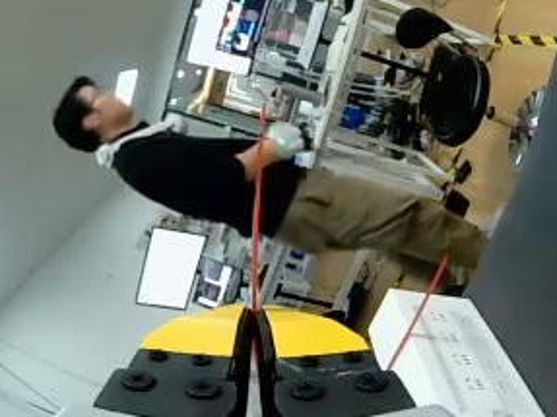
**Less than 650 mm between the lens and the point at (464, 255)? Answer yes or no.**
No.

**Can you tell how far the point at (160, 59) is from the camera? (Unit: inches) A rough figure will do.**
That's 205 in.

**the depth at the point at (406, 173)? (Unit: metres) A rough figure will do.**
2.06 m, roughly.

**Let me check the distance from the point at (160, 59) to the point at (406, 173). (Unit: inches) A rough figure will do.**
170 in or so.

